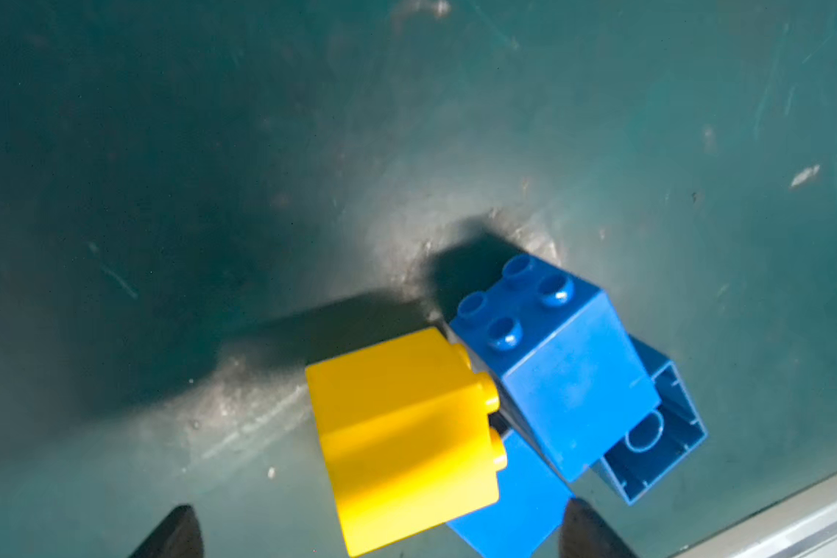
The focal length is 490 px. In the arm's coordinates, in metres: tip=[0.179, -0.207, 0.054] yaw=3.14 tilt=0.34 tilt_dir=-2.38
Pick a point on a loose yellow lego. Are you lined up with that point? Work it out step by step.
Loose yellow lego: pixel (399, 442)
Where the gripper would land: (356, 467)
Offset right in the image ≈ 0.010 m
Offset up in the image ≈ 0.004 m
Image right, in the arm's axes = (cos(yaw), sin(yaw)) = (cos(3.14), sin(3.14)) = (-1.000, 0.002)
Image up, in the arm's axes = (-sin(yaw), cos(yaw)) = (-0.002, -1.000)
Move = offset right * image right + offset up * image up = 0.010 * (-1.000, 0.002) + 0.004 * (-0.002, -1.000) = (-0.010, -0.004) m
New position = tip + move = (0.179, -0.207) + (-0.010, -0.004) = (0.169, -0.211) m
Distance to move = sqrt((-0.010)^2 + (-0.004)^2) = 0.011 m
Lined up (within 0.02 m)? 0.011 < 0.02, so yes
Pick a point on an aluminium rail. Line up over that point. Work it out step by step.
Aluminium rail: pixel (827, 517)
Where the gripper would land: (356, 467)
Offset right in the image ≈ 0.211 m
Offset up in the image ≈ -0.087 m
Image right, in the arm's axes = (cos(yaw), sin(yaw)) = (cos(3.14), sin(3.14)) = (-1.000, 0.002)
Image up, in the arm's axes = (-sin(yaw), cos(yaw)) = (-0.002, -1.000)
Move = offset right * image right + offset up * image up = 0.211 * (-1.000, 0.002) + (-0.087) * (-0.002, -1.000) = (-0.211, 0.087) m
New position = tip + move = (0.179, -0.207) + (-0.211, 0.087) = (-0.032, -0.120) m
Distance to move = sqrt((-0.211)^2 + 0.087^2) = 0.228 m
Lined up before moving (within 0.02 m)? 0.228 >= 0.02, so no
